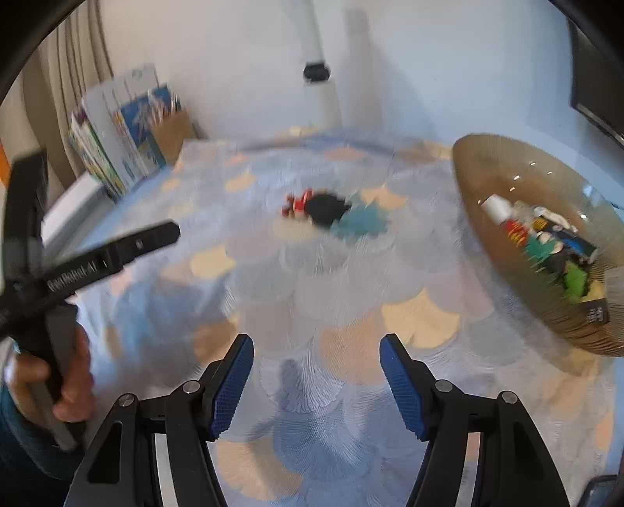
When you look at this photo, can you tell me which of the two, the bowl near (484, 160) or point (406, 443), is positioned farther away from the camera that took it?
the bowl near (484, 160)

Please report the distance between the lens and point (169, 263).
about 23.0 cm

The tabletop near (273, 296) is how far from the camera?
about 18.3 cm

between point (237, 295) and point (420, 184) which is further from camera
point (420, 184)

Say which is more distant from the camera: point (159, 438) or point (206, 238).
point (206, 238)

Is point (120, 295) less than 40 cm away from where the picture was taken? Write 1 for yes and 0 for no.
1

